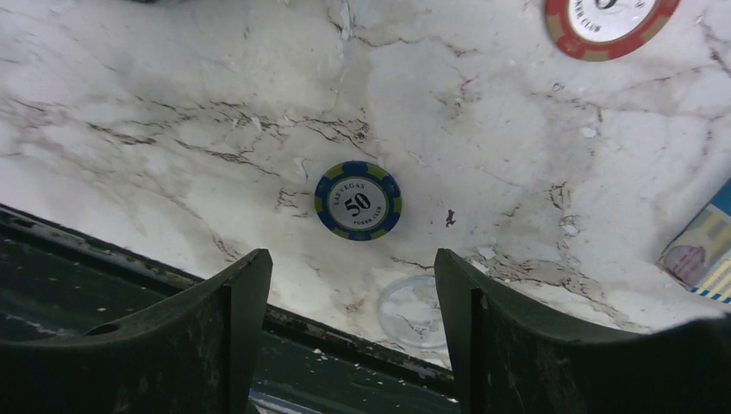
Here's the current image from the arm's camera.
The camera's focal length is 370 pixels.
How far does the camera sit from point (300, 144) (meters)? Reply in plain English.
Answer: 0.160 m.
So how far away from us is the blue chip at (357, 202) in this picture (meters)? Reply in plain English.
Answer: Maybe 0.170 m.
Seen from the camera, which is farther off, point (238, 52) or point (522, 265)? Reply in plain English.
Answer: The more distant is point (522, 265).
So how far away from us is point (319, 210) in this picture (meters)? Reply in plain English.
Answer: Approximately 0.174 m.
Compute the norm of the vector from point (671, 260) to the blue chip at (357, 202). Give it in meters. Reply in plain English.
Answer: That's roughly 0.141 m.
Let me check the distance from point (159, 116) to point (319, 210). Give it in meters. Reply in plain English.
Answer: 0.080 m or so.
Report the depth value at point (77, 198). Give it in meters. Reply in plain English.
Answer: Close to 0.187 m.
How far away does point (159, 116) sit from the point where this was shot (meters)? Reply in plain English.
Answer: 0.161 m from the camera.
